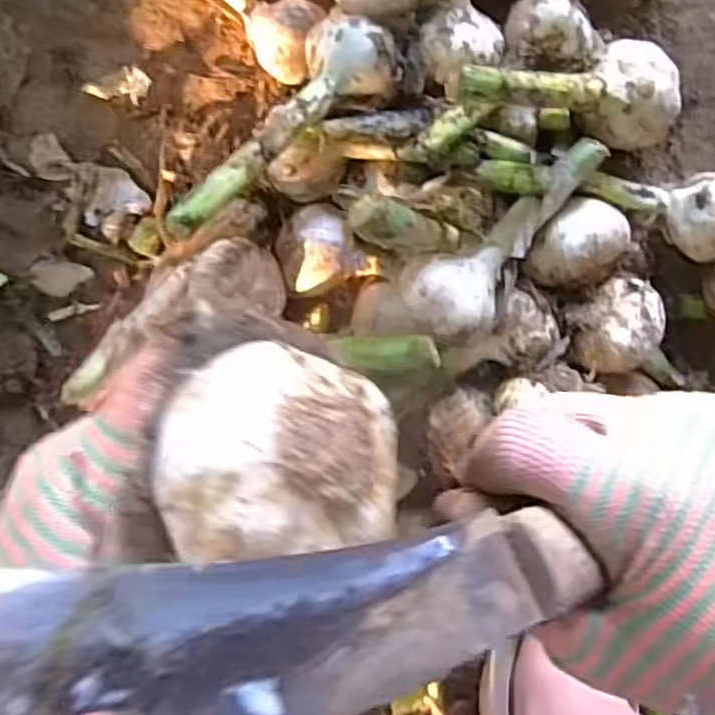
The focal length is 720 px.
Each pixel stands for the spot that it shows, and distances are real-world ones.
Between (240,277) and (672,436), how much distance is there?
0.776 ft

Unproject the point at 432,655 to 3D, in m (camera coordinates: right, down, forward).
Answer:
(0.017, 0.058, 0.161)

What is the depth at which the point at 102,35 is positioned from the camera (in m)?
0.408

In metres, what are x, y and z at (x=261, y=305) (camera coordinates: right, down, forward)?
(-0.046, -0.031, 0.383)

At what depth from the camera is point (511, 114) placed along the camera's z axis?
0.352 meters

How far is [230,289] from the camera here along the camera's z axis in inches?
14.44

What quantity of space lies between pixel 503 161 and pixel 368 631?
0.842 feet

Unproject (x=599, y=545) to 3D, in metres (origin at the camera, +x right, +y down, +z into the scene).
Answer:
(0.063, 0.046, 0.189)

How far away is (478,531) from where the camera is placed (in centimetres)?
18.7

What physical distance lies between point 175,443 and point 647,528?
0.114 metres

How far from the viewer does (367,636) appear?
0.508 ft

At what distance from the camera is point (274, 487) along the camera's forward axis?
0.540 ft

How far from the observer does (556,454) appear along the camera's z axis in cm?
19.4

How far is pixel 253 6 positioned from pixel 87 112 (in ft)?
0.373

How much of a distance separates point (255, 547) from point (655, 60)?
31.0 centimetres

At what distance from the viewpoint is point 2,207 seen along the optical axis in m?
0.443

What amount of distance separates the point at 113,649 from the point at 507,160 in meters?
0.290

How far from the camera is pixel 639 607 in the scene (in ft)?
0.621
